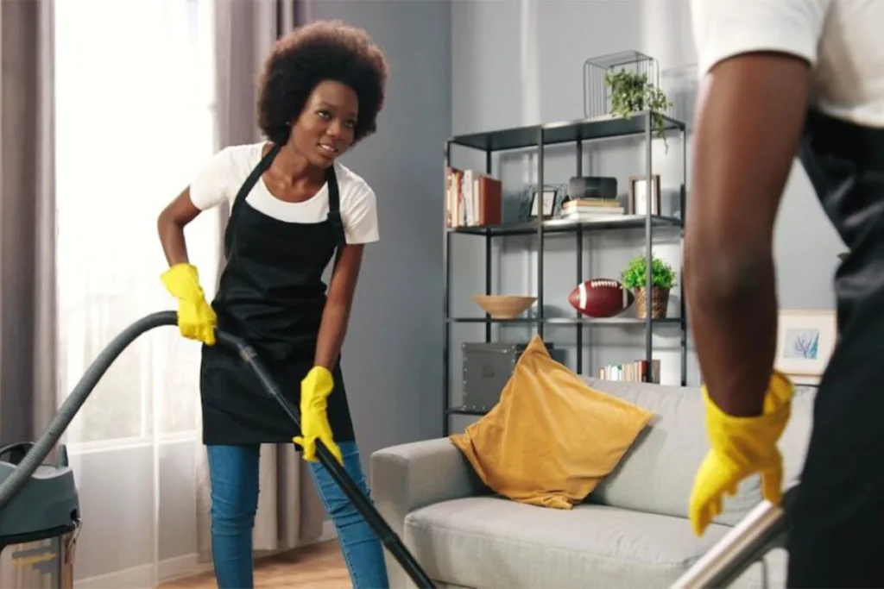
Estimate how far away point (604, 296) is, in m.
3.826
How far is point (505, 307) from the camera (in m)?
4.098
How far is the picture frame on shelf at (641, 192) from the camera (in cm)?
378.1
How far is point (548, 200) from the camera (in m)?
4.156
